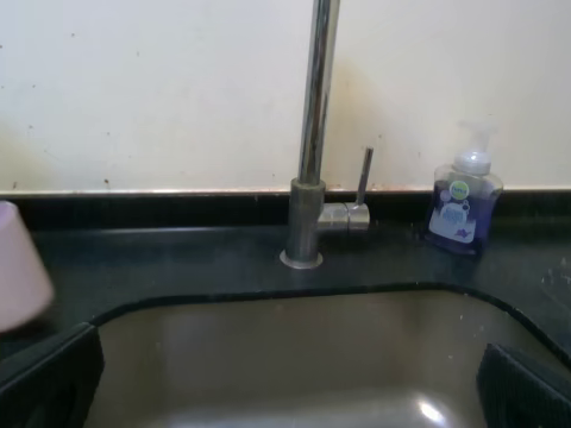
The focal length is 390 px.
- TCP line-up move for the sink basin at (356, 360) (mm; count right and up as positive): [68, -267]
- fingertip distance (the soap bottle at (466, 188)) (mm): 435
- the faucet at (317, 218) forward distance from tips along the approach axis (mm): 298
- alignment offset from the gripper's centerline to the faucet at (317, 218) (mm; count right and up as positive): [23, -126]
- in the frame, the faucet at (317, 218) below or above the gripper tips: above
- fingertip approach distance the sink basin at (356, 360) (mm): 229
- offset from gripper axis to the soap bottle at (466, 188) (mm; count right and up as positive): [207, -118]
